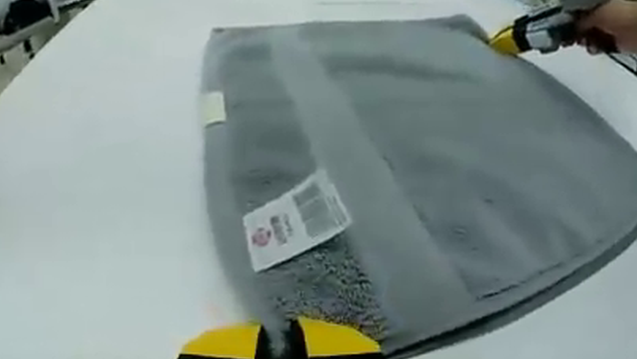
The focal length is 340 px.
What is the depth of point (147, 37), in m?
0.388
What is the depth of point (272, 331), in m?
0.120
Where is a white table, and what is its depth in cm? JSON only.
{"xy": [68, 196], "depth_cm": 18.1}
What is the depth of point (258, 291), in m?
0.134
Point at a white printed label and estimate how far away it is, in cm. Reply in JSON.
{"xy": [297, 220], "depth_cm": 15.9}
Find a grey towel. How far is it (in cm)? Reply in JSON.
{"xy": [432, 149], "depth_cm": 19.7}
